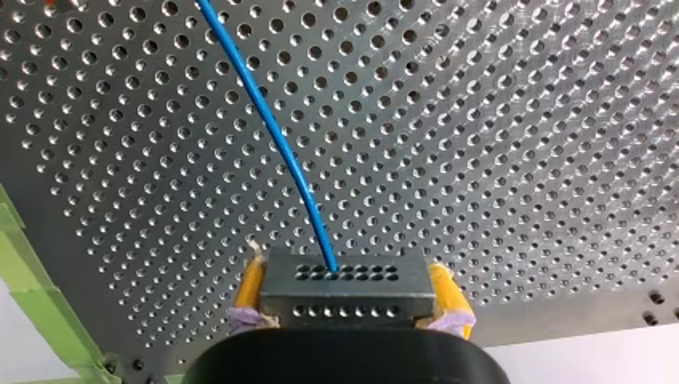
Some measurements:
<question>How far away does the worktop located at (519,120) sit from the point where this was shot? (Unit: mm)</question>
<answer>341 mm</answer>
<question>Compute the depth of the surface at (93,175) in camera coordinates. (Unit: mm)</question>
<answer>354 mm</answer>
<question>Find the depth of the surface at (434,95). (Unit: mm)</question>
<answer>325 mm</answer>
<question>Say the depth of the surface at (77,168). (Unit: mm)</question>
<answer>350 mm</answer>
